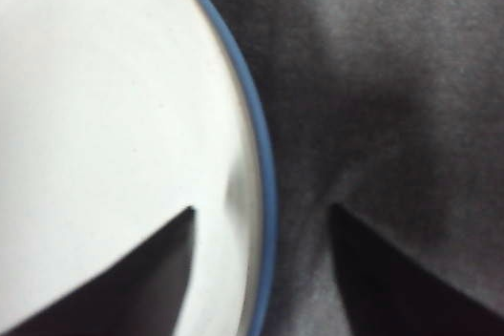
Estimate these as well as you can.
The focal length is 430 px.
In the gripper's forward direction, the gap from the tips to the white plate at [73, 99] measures 2 inches.
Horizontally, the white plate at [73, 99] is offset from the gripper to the left.
